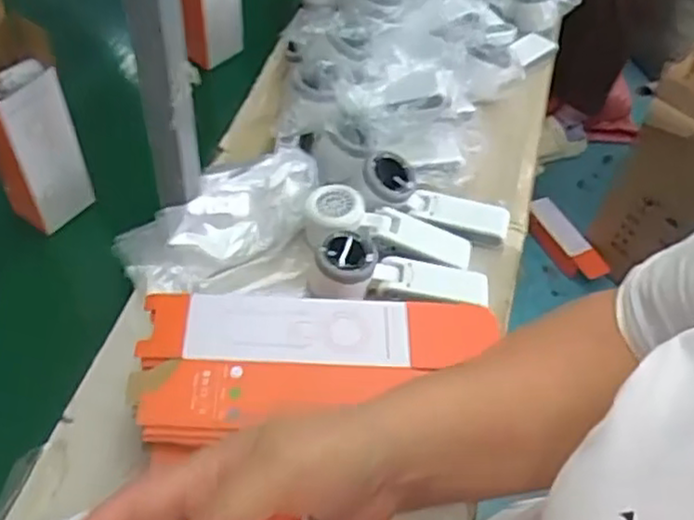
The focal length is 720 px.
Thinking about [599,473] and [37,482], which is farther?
[37,482]

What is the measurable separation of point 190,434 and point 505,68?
57.3 centimetres

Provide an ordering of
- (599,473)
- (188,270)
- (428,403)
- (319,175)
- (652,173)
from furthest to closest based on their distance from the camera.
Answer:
(652,173) > (319,175) > (188,270) > (428,403) > (599,473)

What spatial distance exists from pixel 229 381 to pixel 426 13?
50.4cm

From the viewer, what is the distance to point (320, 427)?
0.977 feet

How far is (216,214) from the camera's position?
673 millimetres

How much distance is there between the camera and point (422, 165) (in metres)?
0.78

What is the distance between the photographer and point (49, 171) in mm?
653

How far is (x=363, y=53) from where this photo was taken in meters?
0.76

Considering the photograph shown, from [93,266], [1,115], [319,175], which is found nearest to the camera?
[1,115]

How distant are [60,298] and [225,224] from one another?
1.120 feet

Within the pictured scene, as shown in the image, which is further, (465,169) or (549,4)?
(549,4)

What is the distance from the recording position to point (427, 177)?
773mm

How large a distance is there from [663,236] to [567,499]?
1483 mm

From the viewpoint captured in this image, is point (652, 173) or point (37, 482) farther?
point (652, 173)

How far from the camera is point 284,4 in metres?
0.93

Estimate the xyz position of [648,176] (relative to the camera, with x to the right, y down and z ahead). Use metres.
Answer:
(0.596, -0.165, 1.453)

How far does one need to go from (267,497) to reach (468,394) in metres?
0.11

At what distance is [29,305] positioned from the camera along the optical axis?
894 millimetres

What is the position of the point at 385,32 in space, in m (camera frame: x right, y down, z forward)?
(0.041, -0.244, 0.771)

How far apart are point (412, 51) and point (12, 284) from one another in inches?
21.97

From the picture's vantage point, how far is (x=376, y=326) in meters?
0.58

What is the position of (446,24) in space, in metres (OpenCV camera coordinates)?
(0.115, -0.272, 0.837)
